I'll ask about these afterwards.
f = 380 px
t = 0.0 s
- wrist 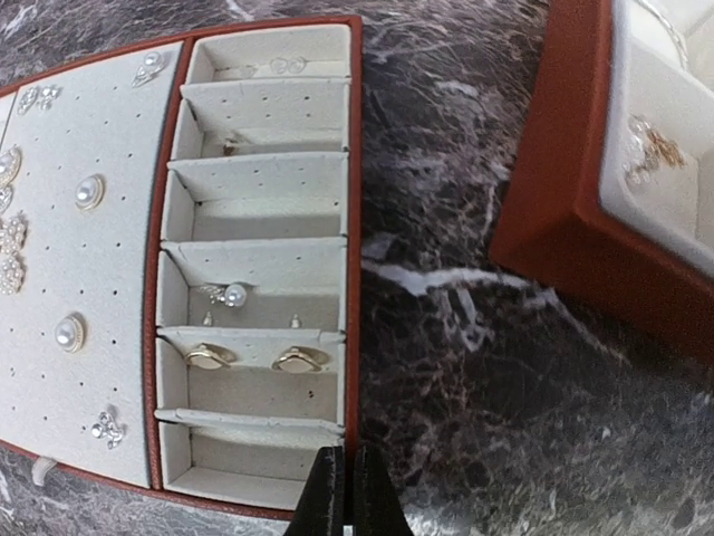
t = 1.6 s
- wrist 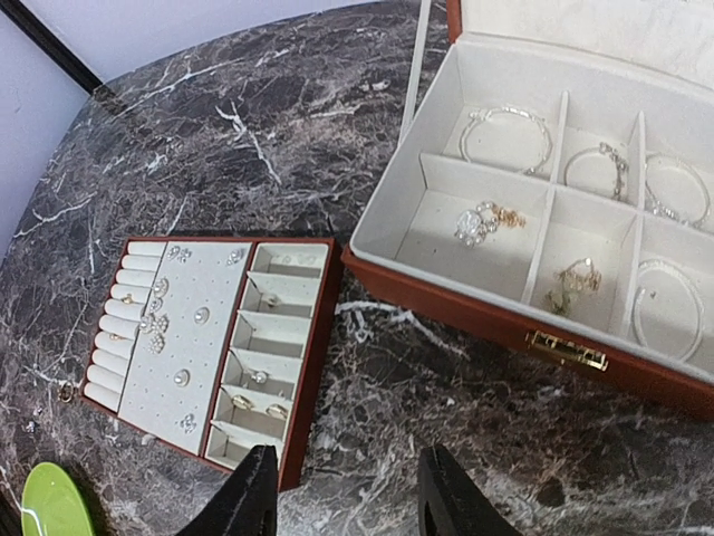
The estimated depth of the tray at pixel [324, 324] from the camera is nine inches.
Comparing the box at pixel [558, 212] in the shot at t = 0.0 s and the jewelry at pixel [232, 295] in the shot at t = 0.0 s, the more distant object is the jewelry.
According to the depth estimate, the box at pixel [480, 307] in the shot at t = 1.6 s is six inches from the camera.
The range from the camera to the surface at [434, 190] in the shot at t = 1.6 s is ten inches.
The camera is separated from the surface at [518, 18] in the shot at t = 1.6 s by eight inches.
